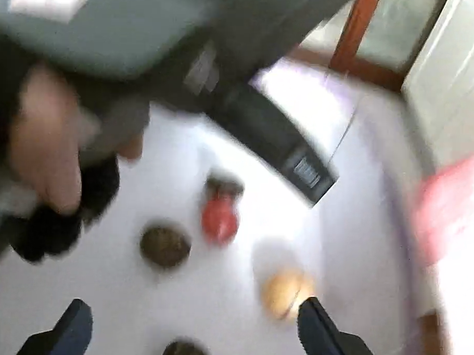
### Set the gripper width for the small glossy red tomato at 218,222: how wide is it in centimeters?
3.2 centimetres

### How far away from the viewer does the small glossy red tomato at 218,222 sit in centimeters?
27.0 centimetres

